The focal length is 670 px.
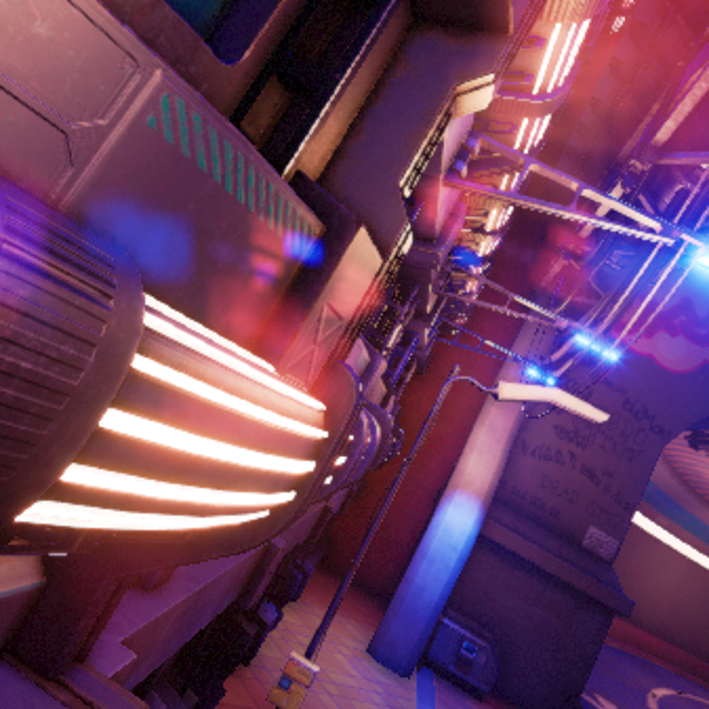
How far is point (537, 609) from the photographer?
66.2ft

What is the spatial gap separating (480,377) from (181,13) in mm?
21509

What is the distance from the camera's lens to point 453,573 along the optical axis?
56.4 ft

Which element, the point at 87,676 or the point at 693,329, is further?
the point at 693,329

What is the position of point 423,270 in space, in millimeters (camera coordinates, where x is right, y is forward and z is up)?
(1057, 9956, 1304)

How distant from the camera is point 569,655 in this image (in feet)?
65.4

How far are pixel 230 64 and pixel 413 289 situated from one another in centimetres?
874

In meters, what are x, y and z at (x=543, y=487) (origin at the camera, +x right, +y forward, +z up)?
(5.81, 20.96, -3.88)

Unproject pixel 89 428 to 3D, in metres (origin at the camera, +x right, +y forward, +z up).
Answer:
(-0.63, 1.72, -0.16)

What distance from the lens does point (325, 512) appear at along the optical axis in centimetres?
1314

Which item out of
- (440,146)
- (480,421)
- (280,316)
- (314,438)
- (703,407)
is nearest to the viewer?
(280,316)

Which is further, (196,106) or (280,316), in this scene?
(280,316)

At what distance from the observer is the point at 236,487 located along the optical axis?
2605 millimetres

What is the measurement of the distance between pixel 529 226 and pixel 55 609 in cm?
2280

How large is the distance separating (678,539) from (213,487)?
5880 cm

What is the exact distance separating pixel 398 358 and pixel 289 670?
11.1m

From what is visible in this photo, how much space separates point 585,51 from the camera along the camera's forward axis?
19283 mm

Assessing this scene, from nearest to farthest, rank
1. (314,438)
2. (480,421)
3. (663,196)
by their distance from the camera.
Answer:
(314,438) → (663,196) → (480,421)

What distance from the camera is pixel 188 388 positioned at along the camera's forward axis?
2.07 m

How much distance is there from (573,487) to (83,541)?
2020 cm

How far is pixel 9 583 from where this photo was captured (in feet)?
10.6

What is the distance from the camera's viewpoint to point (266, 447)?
2.66m

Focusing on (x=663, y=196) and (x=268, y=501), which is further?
(x=663, y=196)
